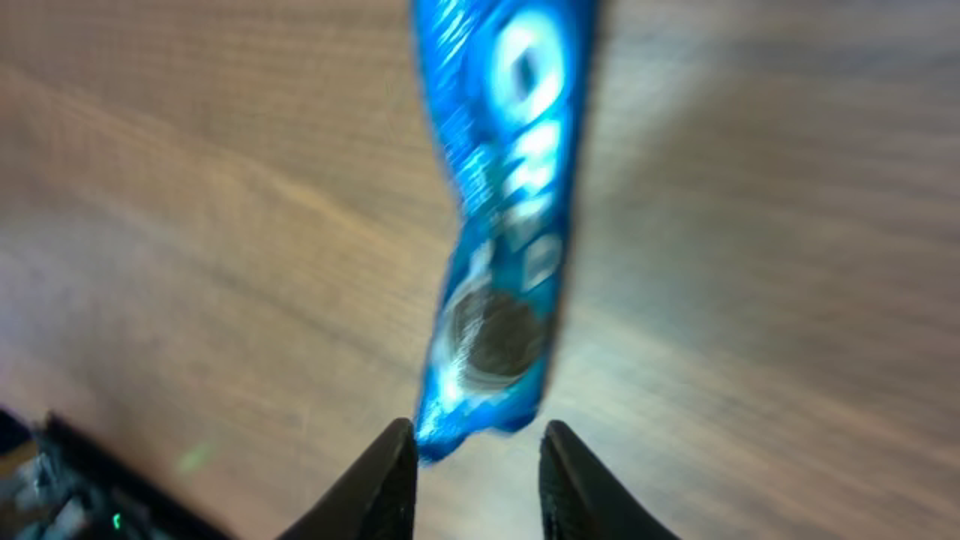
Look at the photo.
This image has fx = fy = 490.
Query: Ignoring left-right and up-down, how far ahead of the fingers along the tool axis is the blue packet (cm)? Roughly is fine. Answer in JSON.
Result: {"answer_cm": 8}
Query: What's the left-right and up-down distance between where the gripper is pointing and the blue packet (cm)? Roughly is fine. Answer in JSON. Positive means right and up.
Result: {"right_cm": 1, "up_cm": 7}
